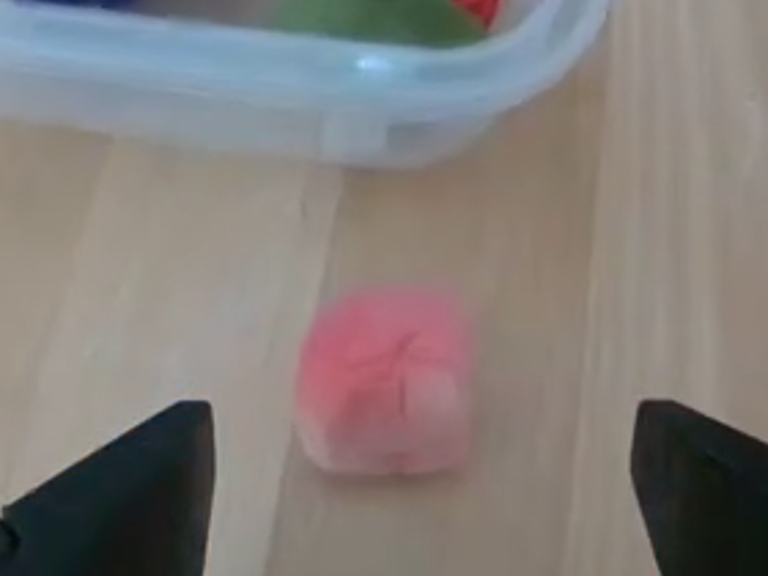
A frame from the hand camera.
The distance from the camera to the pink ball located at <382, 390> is 0.13m.
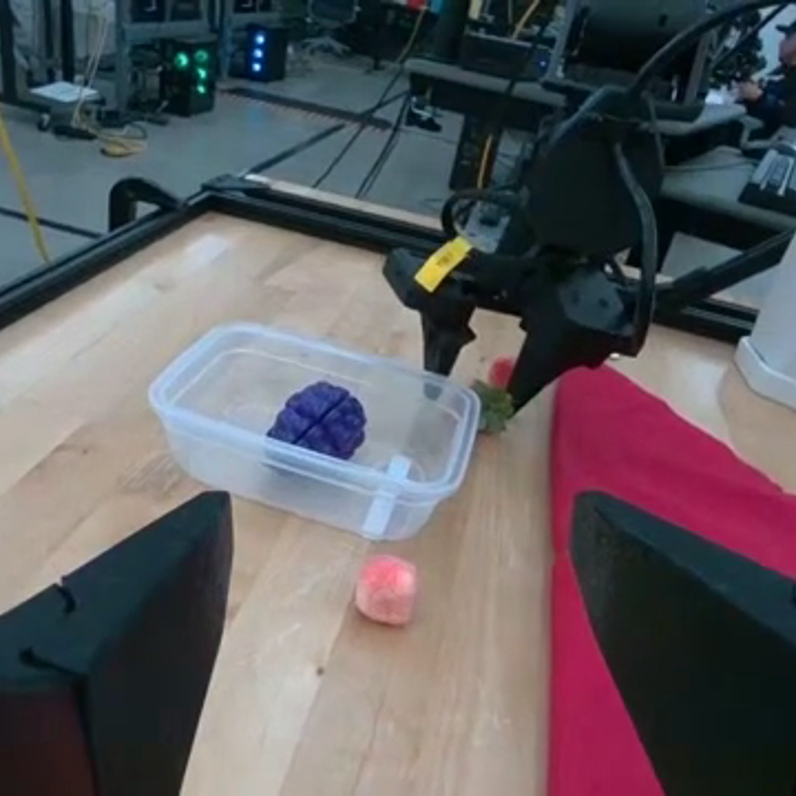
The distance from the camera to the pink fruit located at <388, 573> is 0.33m.
